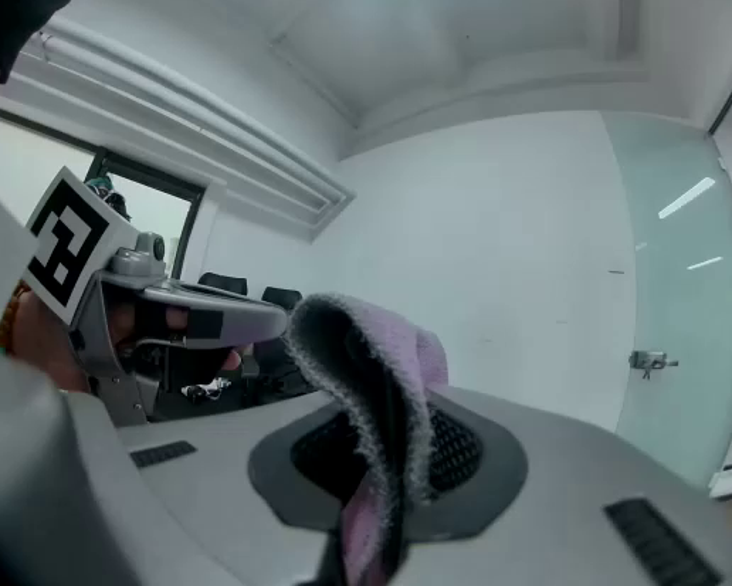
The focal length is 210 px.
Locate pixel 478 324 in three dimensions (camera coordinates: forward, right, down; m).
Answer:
(1.035, 0.591, 0.173)

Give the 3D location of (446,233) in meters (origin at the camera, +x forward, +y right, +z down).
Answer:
(1.197, 0.479, -0.358)

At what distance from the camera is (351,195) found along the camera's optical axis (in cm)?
169.9

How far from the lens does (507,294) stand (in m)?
0.957

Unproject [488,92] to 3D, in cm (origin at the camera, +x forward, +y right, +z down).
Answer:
(108.5, 90.8, -154.4)

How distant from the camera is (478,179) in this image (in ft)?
3.555

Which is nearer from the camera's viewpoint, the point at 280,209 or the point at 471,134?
the point at 471,134

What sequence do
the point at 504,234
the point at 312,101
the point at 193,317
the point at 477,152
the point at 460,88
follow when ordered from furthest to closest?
the point at 312,101
the point at 460,88
the point at 477,152
the point at 504,234
the point at 193,317

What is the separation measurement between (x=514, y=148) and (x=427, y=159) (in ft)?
1.955

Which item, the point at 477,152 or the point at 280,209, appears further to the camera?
the point at 280,209

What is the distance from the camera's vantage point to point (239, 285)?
1.432m

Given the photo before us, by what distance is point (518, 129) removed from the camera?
0.919 m

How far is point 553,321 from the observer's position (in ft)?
2.611

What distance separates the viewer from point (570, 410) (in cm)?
67.5

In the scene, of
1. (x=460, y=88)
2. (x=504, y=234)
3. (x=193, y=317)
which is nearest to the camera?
(x=193, y=317)

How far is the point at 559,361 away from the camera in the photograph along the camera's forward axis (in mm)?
754

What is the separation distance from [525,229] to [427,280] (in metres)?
0.625

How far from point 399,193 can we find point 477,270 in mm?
802

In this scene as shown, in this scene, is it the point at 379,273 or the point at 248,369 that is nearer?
the point at 248,369

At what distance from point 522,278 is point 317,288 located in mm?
1564

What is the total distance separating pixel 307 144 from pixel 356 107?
2.793ft

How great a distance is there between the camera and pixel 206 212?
4.376 ft

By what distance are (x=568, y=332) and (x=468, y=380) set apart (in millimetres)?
556
